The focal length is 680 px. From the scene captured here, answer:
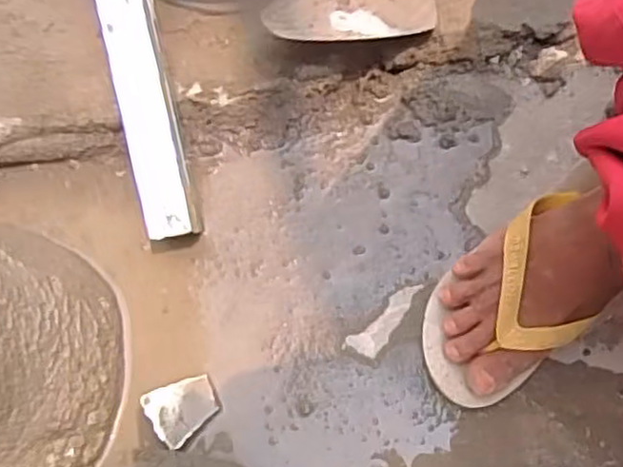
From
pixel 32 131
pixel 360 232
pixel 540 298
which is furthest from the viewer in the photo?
pixel 32 131

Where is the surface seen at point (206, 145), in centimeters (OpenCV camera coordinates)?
(-8.7, -7.2, 59.5)

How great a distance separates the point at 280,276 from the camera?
1.805 feet

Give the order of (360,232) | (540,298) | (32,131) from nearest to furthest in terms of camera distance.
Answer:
(540,298) < (360,232) < (32,131)

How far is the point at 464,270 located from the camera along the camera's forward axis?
19.62 inches

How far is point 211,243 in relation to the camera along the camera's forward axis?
569 mm

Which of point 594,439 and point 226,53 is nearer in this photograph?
point 594,439

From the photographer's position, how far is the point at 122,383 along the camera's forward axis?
20.77 inches

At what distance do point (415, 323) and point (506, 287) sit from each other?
0.080m

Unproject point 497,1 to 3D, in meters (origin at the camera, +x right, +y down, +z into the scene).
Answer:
(0.161, -0.197, 0.596)

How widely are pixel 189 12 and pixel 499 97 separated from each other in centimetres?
26.8

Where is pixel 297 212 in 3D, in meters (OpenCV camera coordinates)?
(-0.010, -0.016, 0.572)

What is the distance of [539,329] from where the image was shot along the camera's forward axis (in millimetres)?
469

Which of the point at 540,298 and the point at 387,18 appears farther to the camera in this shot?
the point at 387,18

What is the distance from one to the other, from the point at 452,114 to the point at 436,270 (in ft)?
0.460

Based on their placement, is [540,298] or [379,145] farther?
[379,145]

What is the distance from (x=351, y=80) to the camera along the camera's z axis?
0.599 meters

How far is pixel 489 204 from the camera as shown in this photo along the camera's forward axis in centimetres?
55.6

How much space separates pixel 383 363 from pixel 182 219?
0.192m

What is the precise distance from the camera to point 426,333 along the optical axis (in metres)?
0.505

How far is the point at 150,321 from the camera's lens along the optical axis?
54.9cm

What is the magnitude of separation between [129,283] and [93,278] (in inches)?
1.05

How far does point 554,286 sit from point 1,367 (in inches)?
14.87
